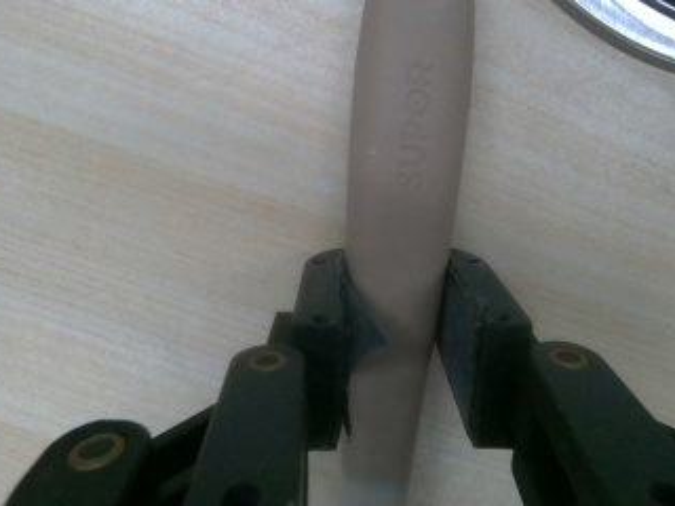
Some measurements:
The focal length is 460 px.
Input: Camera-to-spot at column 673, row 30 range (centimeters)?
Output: 10.6 cm.
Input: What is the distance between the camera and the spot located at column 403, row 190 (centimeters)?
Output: 8.3 cm.
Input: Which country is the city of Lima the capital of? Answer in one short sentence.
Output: Lima is the capital of Peru.
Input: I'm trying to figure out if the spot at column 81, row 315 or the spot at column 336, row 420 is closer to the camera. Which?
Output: The spot at column 336, row 420.
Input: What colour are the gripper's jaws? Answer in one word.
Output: Black
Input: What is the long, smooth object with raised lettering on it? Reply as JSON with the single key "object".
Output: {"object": "handle"}
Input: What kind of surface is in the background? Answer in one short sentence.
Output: It is a pale surface with a wood grain.
